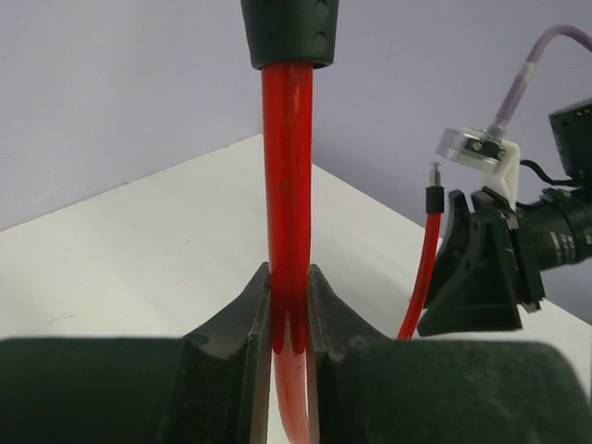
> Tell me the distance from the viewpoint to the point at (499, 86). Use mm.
538 mm
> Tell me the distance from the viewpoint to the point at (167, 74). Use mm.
531 mm
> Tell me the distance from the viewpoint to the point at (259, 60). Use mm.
83 mm
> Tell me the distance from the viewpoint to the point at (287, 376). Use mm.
124 mm
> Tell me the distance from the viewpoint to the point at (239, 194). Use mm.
615 mm
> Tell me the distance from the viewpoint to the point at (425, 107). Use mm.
616 mm
